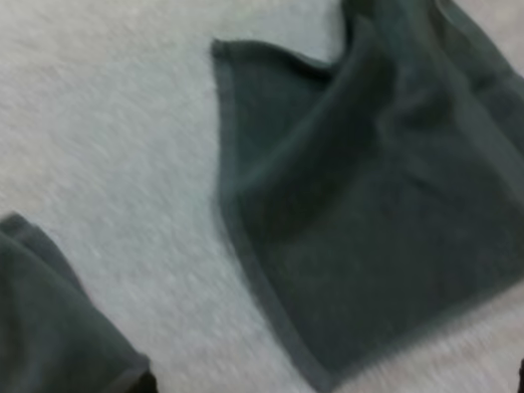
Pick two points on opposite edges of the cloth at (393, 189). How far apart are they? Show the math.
True size ≈ 22.5 cm
Opposite edges: (319, 63), (465, 311)
Size in pixels = √((465 − 319)² + (311 − 63)²) = 288 px
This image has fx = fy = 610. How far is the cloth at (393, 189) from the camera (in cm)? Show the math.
Depth = focal length × true size / size in pixels = 610 × 22.5 / 288 = 47.7 cm
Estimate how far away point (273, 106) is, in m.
0.47
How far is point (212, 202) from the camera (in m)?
0.44
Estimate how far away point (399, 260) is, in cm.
43.4
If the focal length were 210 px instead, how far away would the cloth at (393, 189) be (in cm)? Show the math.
Depth = focal length × true size / size in pixels = 210 × 22.5 / 288 = 16.4 cm
